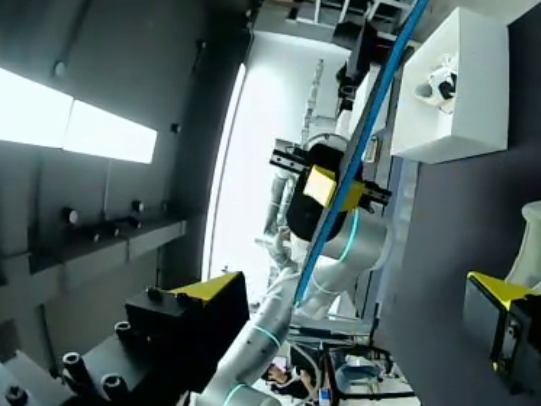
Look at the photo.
The estimated depth of the spot at (219, 32) from the camera is 4.8m.
The camera is separated from the spot at (103, 65) by 2.6m.
Checking the spot at (202, 74) against the spot at (106, 199), the farther from the camera turns out to be the spot at (202, 74).
Relative to the camera, the spot at (248, 97) sits at a depth of 4.9m.
From the viewpoint of this photo, the spot at (192, 197) is 5.1m away.
